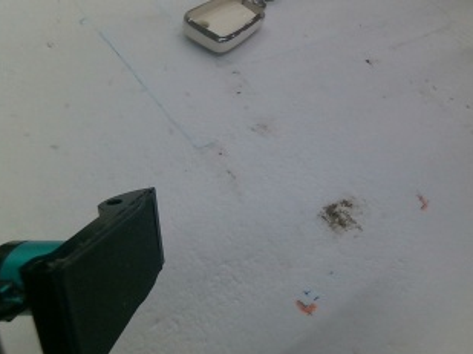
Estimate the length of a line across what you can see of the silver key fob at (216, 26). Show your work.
Physical span ≈ 5.9 cm
Endpoints: (184, 26), (259, 26)
Span in the image = 259 - 184 = 75 px
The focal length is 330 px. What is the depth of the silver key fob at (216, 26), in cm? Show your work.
Distance = focal length * physical span / span in the image = 330 * 5.9 / 75 = 26.0 cm
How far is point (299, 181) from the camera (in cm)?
19.3
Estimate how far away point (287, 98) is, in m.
0.23
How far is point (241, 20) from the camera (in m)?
0.26
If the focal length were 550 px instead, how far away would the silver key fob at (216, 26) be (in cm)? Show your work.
Distance = focal length * physical span / span in the image = 550 * 5.9 / 75 = 43.3 cm
